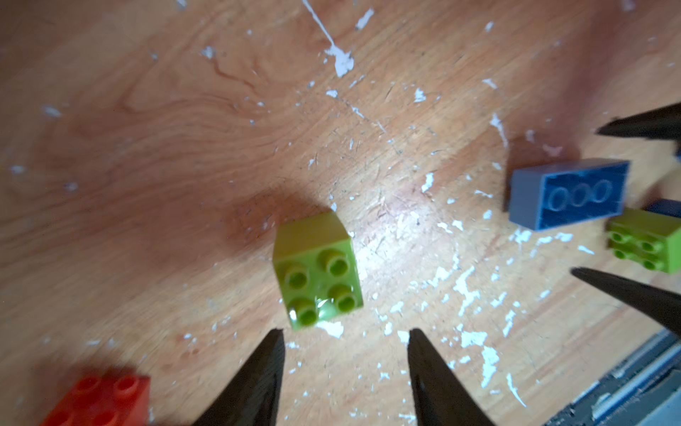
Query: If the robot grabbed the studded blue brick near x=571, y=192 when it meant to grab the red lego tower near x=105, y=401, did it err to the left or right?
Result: right
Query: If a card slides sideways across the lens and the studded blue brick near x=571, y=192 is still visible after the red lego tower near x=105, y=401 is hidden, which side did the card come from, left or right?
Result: left
